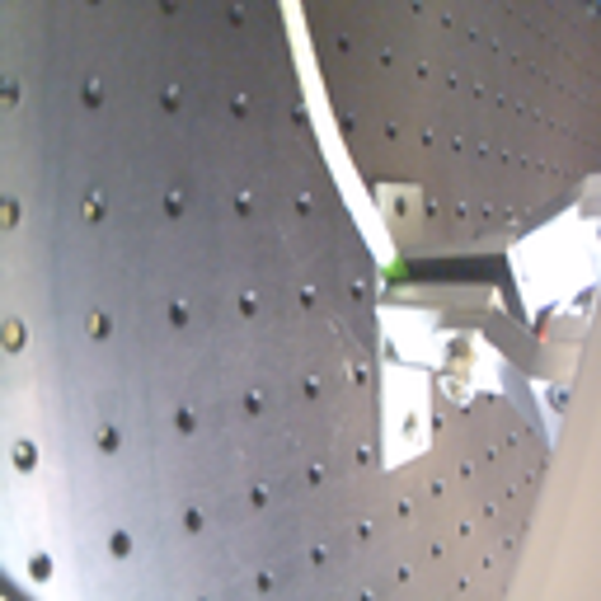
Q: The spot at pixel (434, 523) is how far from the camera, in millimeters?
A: Approx. 222 millimeters.
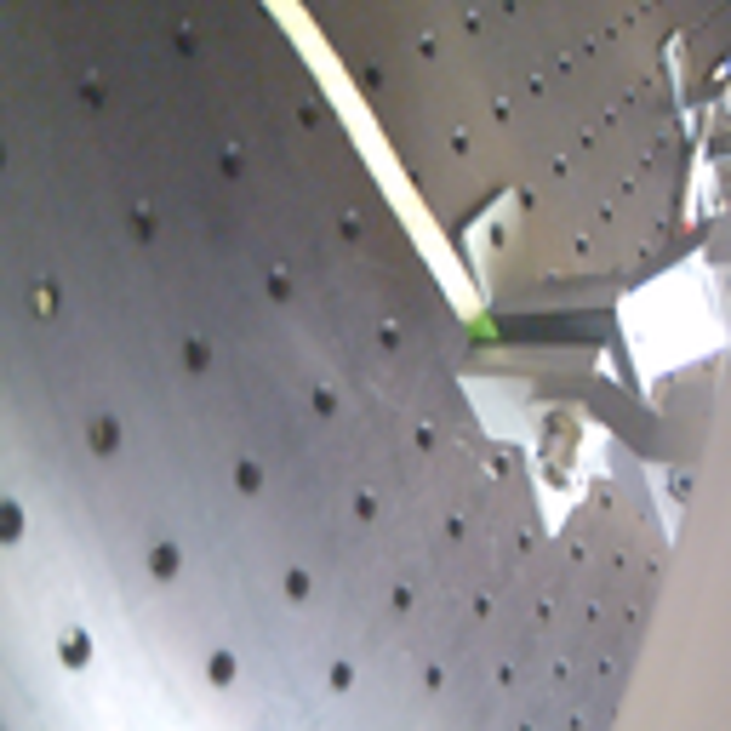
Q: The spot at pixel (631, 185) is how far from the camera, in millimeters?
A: Approx. 250 millimeters.
